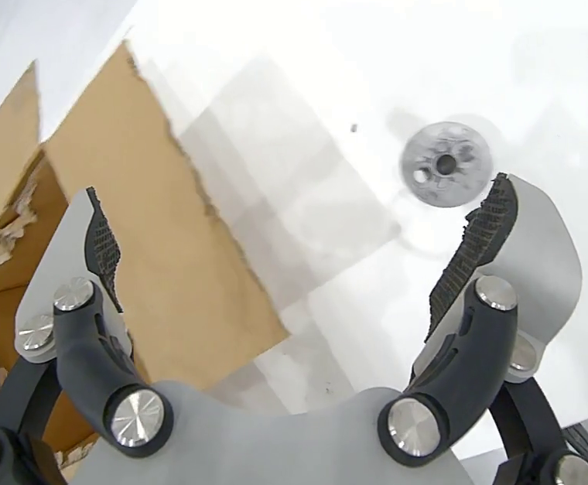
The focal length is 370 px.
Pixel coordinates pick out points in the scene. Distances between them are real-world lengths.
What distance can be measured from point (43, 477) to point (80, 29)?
1842 millimetres

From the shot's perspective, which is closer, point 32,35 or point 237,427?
point 237,427

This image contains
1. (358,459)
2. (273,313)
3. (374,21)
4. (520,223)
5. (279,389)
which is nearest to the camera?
(358,459)

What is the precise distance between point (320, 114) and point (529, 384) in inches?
11.51

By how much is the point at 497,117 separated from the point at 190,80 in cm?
32.3

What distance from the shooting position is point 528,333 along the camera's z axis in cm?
8.8

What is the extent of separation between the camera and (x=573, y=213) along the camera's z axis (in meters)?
0.262

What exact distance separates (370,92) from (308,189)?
0.109m

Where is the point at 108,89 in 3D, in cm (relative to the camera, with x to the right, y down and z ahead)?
(-13.1, -10.3, 23.6)

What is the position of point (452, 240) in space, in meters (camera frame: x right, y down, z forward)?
(0.126, -0.001, 0.305)

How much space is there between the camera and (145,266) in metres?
0.249

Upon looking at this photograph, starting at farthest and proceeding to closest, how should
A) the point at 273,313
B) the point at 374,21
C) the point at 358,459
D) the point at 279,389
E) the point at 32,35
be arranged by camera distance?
the point at 32,35 > the point at 279,389 > the point at 374,21 > the point at 273,313 > the point at 358,459

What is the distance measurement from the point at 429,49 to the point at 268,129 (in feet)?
0.558

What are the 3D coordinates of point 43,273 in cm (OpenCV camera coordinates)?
(-6.3, 0.8, 9.3)

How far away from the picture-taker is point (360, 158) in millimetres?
327

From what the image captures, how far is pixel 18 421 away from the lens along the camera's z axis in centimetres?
7.7

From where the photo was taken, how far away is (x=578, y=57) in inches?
9.27

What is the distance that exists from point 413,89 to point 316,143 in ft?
0.335

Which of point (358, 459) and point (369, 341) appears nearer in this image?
point (358, 459)

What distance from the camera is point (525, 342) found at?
0.284 ft

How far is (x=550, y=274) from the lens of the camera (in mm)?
85

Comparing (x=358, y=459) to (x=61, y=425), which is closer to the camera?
(x=358, y=459)

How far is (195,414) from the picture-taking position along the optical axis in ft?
0.218
